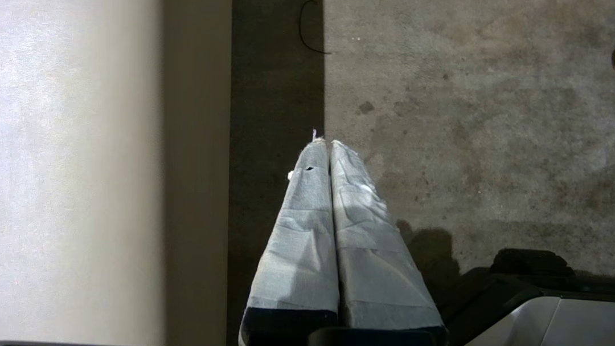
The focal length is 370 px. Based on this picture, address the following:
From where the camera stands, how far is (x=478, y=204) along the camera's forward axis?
24.31 inches

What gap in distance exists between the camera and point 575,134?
0.617 metres

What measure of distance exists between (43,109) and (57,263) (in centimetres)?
7.8

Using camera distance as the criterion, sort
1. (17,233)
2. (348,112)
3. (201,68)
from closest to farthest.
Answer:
1. (17,233)
2. (201,68)
3. (348,112)

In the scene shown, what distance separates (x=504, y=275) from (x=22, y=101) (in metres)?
0.466

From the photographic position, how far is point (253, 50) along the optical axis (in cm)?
61.1

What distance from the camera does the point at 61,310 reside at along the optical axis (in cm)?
18.1

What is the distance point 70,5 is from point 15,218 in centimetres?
11.0

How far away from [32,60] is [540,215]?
690mm

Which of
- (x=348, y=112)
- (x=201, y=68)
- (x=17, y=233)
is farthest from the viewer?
(x=348, y=112)

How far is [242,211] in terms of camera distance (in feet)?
2.014

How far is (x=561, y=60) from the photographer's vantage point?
2.021 feet

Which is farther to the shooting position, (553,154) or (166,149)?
(553,154)

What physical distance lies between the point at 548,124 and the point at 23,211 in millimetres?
697

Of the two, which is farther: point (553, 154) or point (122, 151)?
point (553, 154)

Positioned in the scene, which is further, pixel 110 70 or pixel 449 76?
pixel 449 76

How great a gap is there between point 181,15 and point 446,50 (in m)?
0.506

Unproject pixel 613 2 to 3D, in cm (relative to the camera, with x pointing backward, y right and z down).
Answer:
(-61.6, 49.2, -27.5)

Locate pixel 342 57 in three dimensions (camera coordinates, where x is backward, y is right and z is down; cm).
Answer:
(-61.3, 5.7, -19.0)

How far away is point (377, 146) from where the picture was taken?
2.018ft

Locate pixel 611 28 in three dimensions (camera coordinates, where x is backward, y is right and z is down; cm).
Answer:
(-61.6, 48.9, -23.3)

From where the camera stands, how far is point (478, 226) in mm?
618

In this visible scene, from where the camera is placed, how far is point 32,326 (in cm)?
18.0
